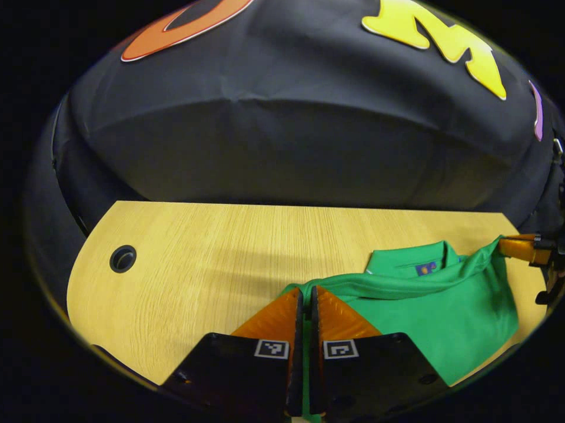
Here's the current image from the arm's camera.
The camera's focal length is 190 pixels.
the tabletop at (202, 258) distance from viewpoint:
0.194 m
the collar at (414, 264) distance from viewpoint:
0.187 m
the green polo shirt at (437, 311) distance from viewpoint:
0.124 m
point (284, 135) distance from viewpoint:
0.214 m
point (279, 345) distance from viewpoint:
0.063 m
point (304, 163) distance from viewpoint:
0.240 m
